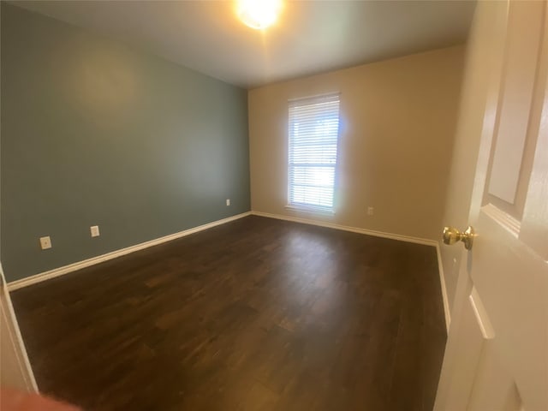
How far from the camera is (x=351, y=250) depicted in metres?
2.88

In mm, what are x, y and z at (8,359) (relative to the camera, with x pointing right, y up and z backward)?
(-729, -423, -630)

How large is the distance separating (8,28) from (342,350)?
351cm

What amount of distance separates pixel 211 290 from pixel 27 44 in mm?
2662

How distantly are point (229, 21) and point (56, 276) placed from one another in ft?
9.82

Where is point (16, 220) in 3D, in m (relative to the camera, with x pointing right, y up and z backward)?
(-2.30, -0.13, -2.04)

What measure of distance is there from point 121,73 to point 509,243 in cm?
344

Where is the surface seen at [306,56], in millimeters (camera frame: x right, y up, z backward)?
(401, 1868, -2861)

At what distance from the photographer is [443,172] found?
9.38ft

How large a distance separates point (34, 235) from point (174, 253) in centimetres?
126

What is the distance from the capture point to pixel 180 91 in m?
3.18

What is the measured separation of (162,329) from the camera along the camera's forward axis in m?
1.57

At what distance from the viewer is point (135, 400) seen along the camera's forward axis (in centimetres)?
110

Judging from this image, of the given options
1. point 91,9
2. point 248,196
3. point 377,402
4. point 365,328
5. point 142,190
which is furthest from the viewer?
point 248,196

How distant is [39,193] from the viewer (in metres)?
2.15

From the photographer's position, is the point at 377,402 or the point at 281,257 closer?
the point at 377,402

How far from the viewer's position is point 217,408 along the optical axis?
108cm

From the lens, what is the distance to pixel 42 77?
2.08 metres

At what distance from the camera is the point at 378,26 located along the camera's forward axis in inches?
87.7

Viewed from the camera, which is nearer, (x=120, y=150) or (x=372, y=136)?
(x=120, y=150)

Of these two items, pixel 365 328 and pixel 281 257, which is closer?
pixel 365 328

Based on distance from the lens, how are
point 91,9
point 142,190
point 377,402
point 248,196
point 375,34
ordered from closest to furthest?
point 377,402
point 91,9
point 375,34
point 142,190
point 248,196

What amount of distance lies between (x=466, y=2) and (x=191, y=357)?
132 inches
